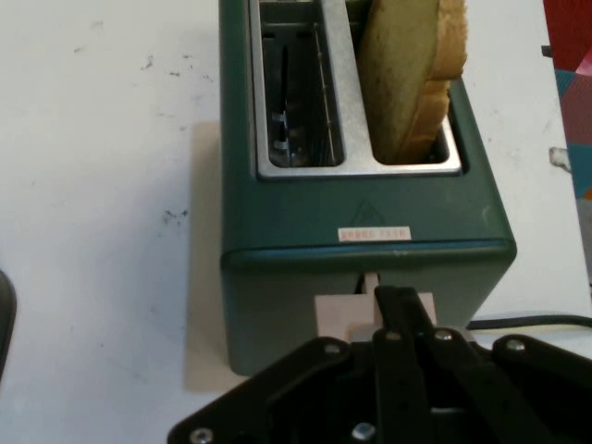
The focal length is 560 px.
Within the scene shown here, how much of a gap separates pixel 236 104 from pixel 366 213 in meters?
0.09

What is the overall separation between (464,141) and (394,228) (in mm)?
63

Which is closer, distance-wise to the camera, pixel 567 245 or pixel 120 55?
pixel 567 245

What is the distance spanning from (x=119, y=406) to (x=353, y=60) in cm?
24.8

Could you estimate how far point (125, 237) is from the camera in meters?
0.41

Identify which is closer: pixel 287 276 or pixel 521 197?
pixel 287 276

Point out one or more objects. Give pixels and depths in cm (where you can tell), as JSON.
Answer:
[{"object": "toast", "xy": [407, 75], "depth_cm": 27.1}, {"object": "lever", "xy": [338, 315]}]

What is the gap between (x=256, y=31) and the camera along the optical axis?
0.995 ft

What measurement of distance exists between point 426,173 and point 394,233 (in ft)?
0.12

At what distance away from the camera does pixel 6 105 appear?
1.547 ft

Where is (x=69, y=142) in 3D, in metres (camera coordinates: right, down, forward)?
(-0.182, -0.063, 0.454)

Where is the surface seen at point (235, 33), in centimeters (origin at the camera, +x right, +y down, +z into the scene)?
(-3.3, -10.1, 30.3)

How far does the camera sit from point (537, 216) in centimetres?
43.2

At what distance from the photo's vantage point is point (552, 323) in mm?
386

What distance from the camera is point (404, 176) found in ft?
0.83

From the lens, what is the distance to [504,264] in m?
0.24

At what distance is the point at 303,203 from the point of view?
0.797 feet

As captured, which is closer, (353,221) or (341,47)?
(353,221)
